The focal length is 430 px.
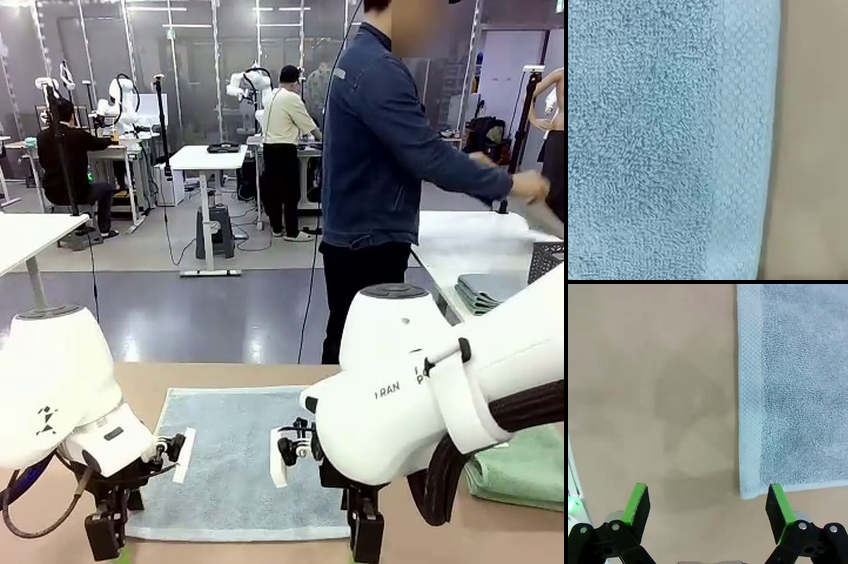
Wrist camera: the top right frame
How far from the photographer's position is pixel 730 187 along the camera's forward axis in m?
0.135

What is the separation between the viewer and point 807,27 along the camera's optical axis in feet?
0.416

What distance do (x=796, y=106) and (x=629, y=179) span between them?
5.7 centimetres

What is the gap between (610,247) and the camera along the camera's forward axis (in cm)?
13.9

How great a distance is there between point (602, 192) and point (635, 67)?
4.1 centimetres

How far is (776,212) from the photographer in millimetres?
135

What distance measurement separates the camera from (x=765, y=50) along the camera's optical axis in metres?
0.128

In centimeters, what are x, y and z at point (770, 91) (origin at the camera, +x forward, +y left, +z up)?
(13.0, -1.9, 1.5)

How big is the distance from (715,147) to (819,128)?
0.033 metres

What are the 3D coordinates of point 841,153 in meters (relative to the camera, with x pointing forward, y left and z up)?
(0.132, -0.042, -0.004)

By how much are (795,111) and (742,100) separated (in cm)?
1.7

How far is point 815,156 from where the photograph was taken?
0.132 meters

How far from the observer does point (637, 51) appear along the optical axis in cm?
12.9

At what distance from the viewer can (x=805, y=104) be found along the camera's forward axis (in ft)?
0.427

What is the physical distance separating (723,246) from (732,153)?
31mm

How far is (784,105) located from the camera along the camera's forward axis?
130mm

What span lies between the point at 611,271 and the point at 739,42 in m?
0.087

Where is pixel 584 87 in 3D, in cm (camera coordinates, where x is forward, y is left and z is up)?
(13.1, 3.9, 1.7)
